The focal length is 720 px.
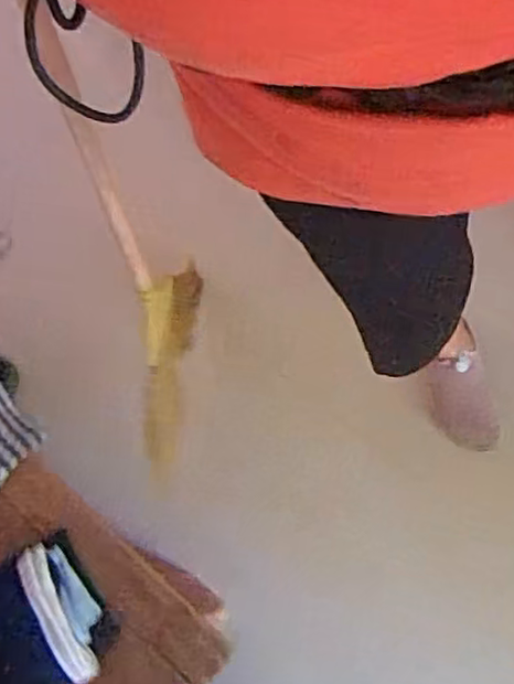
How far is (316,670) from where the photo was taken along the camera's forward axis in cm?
116.6

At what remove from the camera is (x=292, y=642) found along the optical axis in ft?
3.888

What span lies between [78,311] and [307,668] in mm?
761

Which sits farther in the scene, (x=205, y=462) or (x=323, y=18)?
(x=205, y=462)

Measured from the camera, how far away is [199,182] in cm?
133.9

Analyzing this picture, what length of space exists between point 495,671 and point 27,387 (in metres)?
0.958

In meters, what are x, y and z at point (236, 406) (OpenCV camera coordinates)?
(-0.035, 0.119, 1.324)

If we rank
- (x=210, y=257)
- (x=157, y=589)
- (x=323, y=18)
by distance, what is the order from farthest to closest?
1. (x=210, y=257)
2. (x=157, y=589)
3. (x=323, y=18)

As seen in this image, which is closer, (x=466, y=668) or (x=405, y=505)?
(x=466, y=668)

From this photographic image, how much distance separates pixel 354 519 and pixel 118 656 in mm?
469

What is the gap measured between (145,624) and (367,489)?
0.466 metres

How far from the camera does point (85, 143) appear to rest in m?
0.834

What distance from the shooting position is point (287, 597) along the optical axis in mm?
1221

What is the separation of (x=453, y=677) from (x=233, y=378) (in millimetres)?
632

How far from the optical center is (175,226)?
132.6 cm

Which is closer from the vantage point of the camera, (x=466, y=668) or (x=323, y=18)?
(x=323, y=18)

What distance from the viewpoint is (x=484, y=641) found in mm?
1180

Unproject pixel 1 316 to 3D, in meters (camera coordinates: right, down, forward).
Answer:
(-0.504, -0.051, 1.462)

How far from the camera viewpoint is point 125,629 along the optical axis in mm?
1034

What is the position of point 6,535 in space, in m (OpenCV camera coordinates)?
(-0.372, 0.290, 1.097)

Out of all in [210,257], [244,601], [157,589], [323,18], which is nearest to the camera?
[323,18]

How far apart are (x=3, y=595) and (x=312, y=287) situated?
733 millimetres

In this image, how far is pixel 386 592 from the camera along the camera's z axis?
1227 millimetres
